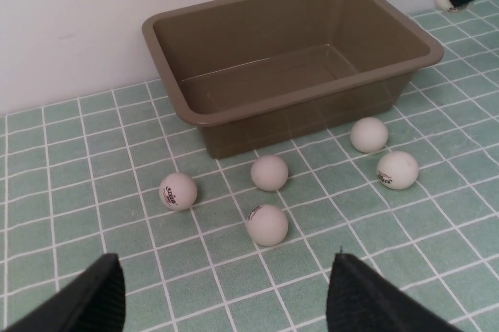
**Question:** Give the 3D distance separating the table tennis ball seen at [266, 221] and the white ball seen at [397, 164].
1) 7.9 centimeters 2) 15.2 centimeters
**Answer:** 2

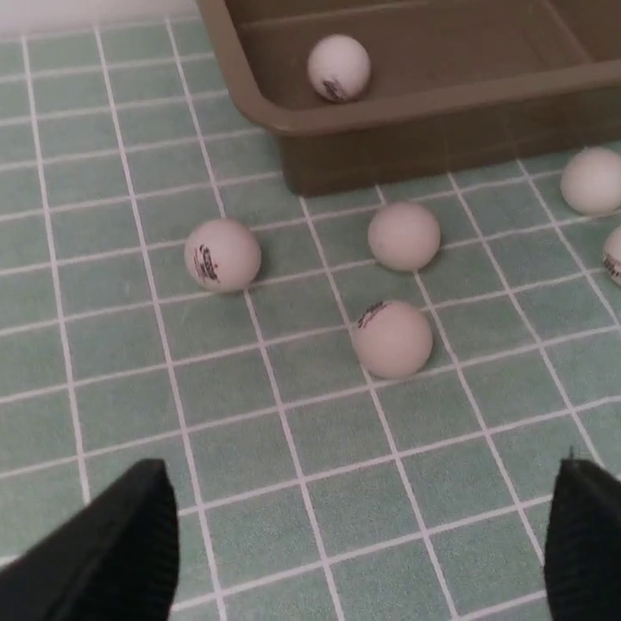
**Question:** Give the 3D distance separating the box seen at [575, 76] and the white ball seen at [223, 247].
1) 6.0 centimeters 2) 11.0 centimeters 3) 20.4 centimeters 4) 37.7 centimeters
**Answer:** 3

